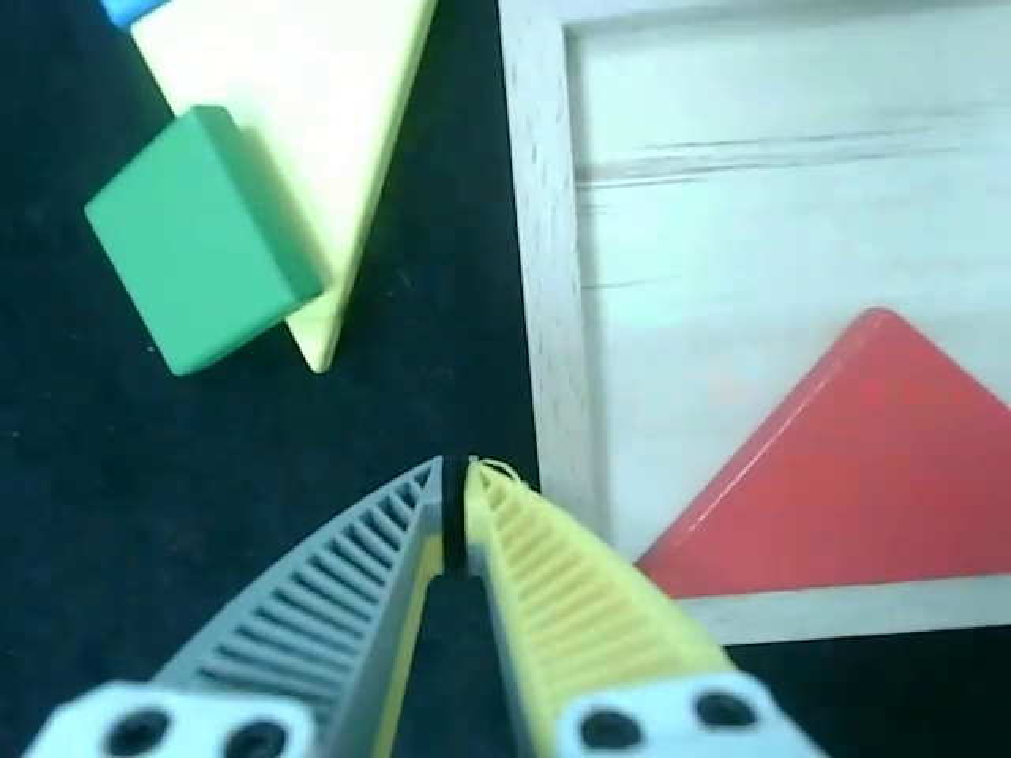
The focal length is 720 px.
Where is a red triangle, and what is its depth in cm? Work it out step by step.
Location: (838, 476)
Opposite edges: (816, 363), (832, 585)
Span in pixels = sqrt((832 - 816)^2 + (585 - 363)^2) = 223 px
True span: about 4.0 cm
Depth = focal length * true span / span in pixels = 720 * 4.0 / 223 = 12.9 cm
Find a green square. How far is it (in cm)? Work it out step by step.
Location: (198, 237)
Opposite edges: (147, 146), (260, 334)
Span in pixels = sqrt((260 - 147)^2 + (334 - 146)^2) = 219 px
True span: about 3.5 cm
Depth = focal length * true span / span in pixels = 720 * 3.5 / 219 = 11.5 cm
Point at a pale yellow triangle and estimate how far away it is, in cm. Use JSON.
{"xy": [324, 95], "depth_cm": 12.2}
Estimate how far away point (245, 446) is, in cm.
13.9
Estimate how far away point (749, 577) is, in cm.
12.9
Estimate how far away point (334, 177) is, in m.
0.123
